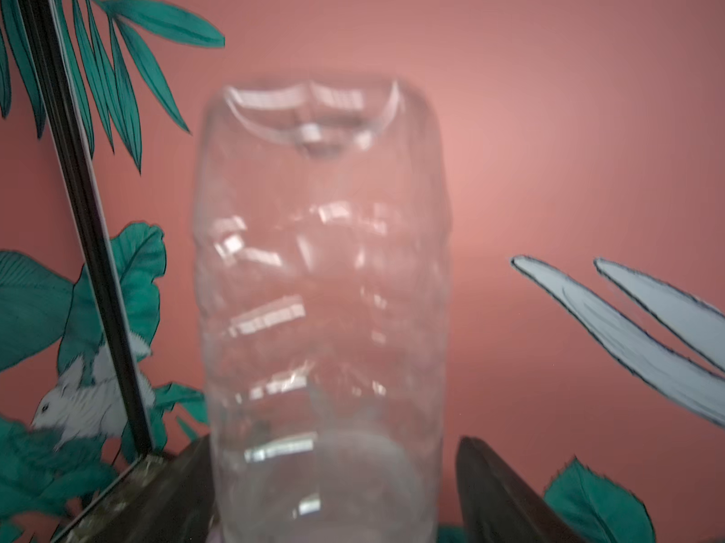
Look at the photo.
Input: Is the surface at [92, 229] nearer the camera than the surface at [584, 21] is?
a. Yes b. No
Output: b
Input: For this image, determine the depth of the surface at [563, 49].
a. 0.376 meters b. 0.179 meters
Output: a
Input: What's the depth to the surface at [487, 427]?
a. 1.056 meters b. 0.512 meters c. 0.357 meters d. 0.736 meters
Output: b
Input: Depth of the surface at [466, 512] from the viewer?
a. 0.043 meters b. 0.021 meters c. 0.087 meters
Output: c
